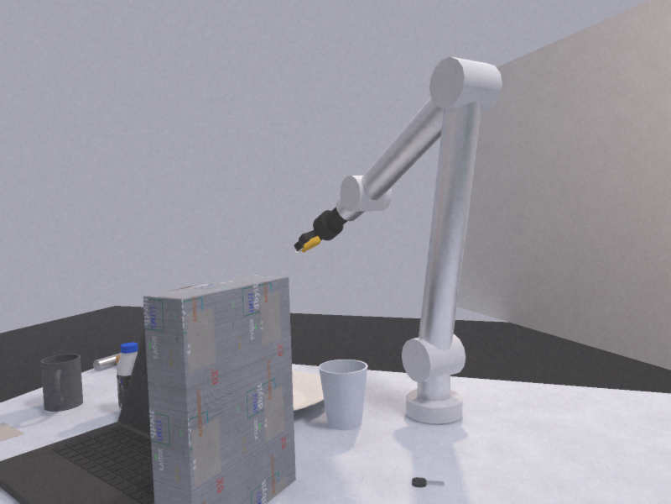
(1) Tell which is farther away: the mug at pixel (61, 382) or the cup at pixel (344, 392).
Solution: The mug
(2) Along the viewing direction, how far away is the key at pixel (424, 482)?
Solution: Roughly 704 millimeters
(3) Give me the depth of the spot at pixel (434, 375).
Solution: Roughly 898 millimeters
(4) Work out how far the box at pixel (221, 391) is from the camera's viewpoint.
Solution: Roughly 594 millimeters
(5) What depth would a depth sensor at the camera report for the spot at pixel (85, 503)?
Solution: Roughly 661 millimeters
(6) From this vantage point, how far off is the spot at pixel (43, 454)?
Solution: Roughly 802 millimeters
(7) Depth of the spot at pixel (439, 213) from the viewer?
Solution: Roughly 862 millimeters
